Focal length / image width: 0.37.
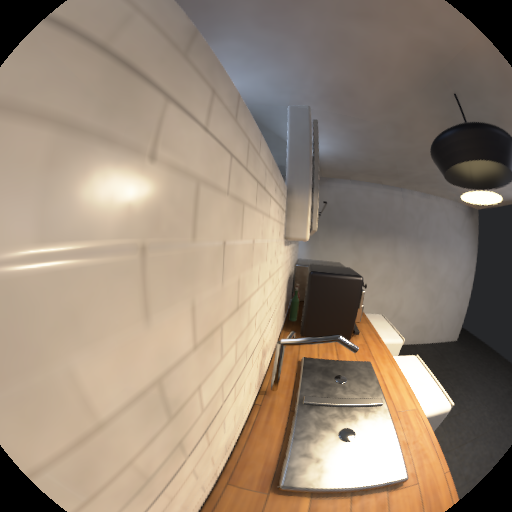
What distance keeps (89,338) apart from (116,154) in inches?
4.97

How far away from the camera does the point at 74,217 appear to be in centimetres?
7.5

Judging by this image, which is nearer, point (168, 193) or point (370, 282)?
point (168, 193)

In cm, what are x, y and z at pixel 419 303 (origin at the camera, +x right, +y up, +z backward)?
(272.7, -79.2, -231.0)

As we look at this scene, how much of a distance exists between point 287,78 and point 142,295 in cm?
128.6

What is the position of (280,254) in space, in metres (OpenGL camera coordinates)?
(0.116, 0.007, -0.907)

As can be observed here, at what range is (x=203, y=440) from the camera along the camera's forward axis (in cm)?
23.4

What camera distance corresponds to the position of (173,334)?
7.10 inches

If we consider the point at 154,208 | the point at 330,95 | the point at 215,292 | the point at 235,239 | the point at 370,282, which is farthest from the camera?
the point at 370,282

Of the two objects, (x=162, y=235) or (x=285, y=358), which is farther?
(x=285, y=358)

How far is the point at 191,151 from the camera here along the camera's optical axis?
0.584 feet

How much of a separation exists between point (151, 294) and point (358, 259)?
2.92 metres

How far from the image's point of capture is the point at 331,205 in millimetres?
2620

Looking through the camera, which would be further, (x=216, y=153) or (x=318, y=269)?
(x=318, y=269)

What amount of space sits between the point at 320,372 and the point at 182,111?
1.13 meters

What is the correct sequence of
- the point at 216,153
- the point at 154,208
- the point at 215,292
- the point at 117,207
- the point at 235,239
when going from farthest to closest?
the point at 235,239
the point at 215,292
the point at 216,153
the point at 154,208
the point at 117,207

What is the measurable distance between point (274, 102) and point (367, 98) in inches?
25.37

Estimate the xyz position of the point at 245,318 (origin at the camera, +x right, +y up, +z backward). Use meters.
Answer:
(-0.025, -0.148, -0.438)

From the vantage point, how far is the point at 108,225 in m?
0.10

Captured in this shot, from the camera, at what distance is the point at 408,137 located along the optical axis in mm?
1030

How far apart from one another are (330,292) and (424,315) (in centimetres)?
272.8

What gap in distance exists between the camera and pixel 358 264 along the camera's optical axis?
2.58 meters

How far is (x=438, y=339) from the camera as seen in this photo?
2.18 m
